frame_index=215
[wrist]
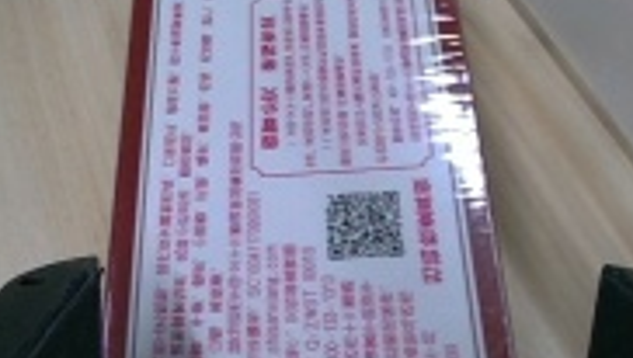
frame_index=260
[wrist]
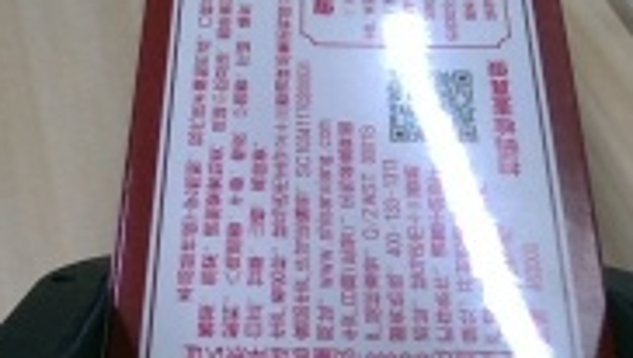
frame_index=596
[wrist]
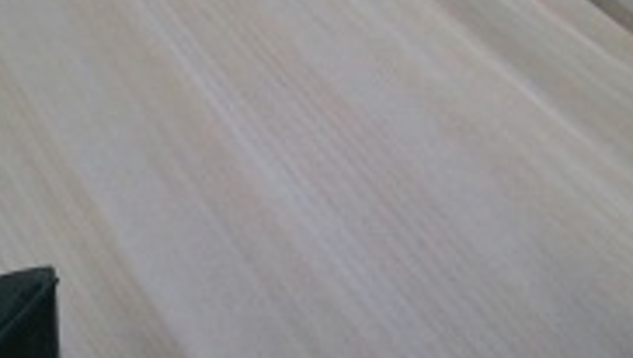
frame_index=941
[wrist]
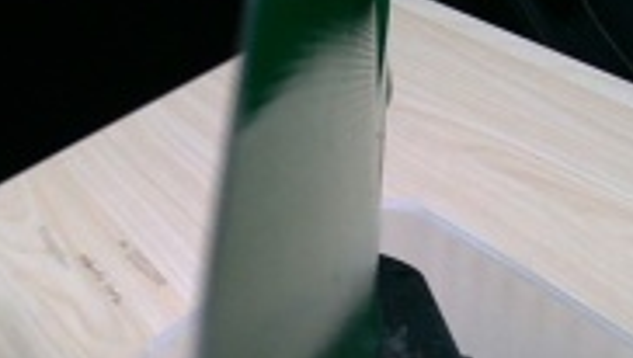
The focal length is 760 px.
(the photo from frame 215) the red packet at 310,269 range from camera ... 11.7cm
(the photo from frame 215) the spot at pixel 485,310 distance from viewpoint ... 11.2cm
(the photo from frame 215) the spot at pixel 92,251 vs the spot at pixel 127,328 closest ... The spot at pixel 127,328
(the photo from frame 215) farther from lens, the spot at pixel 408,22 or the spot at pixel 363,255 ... The spot at pixel 408,22
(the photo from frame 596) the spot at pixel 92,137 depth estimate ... 16.0cm
